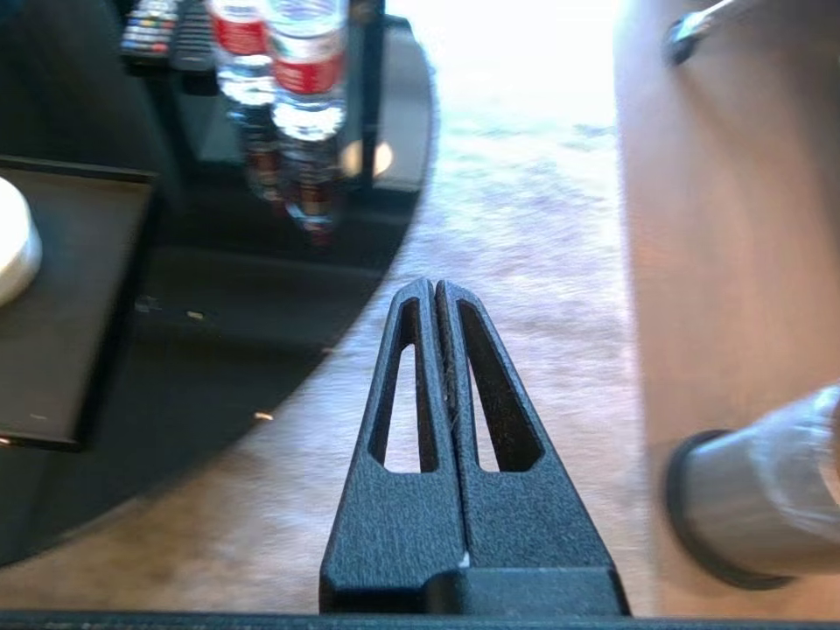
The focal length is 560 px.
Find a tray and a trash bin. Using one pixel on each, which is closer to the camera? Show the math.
Tray: at (3, 367), depth ~ 42.2 cm
Trash bin: at (800, 482), depth ~ 59.2 cm
Comparison: 42.2 < 59.2
Closer: tray
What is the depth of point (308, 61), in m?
0.467
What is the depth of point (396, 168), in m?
0.534
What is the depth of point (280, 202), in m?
0.512
